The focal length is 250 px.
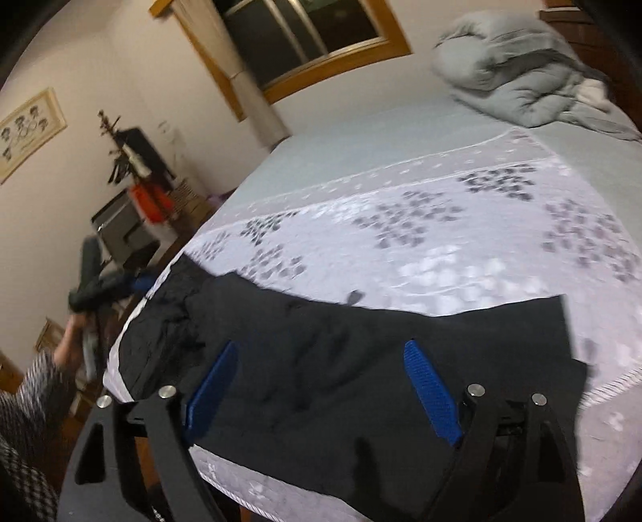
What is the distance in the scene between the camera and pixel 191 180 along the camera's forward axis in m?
2.434

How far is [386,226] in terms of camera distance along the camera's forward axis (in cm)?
42.8

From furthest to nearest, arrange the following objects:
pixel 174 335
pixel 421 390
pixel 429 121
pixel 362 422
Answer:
pixel 429 121
pixel 174 335
pixel 362 422
pixel 421 390

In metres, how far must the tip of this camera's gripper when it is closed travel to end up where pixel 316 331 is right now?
0.181

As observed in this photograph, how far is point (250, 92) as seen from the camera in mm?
1621

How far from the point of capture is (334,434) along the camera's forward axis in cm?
20.5

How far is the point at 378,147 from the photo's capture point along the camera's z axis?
0.779 meters

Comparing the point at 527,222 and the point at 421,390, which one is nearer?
the point at 421,390

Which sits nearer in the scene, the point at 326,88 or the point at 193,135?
the point at 326,88

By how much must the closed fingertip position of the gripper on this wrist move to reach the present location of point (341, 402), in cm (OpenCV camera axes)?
(2.0, 9.6, 9.8)

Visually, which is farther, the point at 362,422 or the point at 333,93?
the point at 333,93

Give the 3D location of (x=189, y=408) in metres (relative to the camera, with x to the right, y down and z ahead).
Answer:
(-0.043, 0.045, 0.064)

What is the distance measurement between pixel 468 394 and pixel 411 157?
702 mm

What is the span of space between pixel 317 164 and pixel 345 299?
2.397ft

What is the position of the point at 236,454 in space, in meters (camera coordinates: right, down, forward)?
(-0.099, 0.212, 0.218)

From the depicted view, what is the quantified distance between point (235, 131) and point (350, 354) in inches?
100.07

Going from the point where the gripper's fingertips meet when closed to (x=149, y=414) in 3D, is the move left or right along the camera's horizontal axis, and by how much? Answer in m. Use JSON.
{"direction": "left", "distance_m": 0.055}

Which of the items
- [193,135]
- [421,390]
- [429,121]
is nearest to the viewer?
[421,390]

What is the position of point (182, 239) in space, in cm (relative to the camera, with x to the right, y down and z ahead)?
(-141.2, -34.8, 221.6)

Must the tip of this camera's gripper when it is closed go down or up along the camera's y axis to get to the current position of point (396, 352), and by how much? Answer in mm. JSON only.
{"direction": "down", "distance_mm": 47}

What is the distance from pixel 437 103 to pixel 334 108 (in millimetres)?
1022

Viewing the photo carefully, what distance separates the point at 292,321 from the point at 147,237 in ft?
6.411

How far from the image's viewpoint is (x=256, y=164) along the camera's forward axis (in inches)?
92.16

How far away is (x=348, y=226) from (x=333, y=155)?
0.576m

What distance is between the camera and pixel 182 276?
1.956 feet

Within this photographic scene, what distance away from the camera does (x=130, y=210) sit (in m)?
1.435

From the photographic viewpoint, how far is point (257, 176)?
3.856 ft
